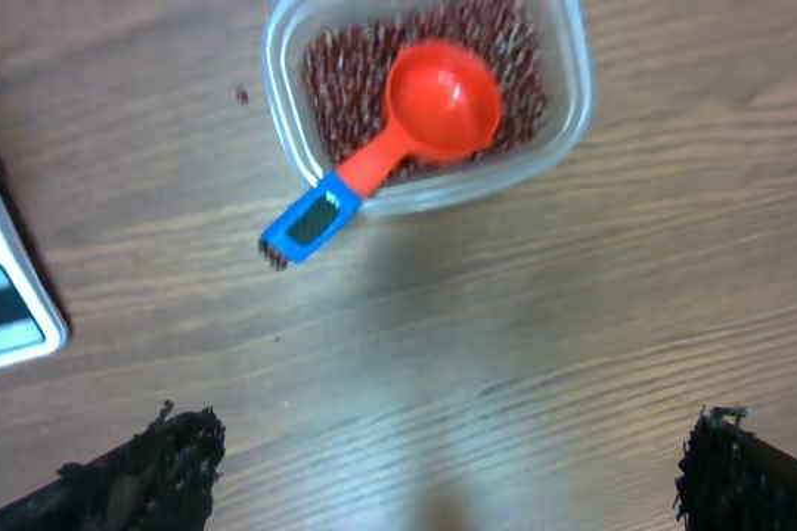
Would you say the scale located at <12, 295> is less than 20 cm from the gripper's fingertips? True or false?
False
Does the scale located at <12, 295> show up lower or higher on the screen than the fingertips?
Higher
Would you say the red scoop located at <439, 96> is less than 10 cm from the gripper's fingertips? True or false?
False
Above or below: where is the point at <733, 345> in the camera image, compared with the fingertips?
Above
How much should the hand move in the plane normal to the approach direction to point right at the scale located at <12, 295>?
Left 26.7 cm, down 6.4 cm
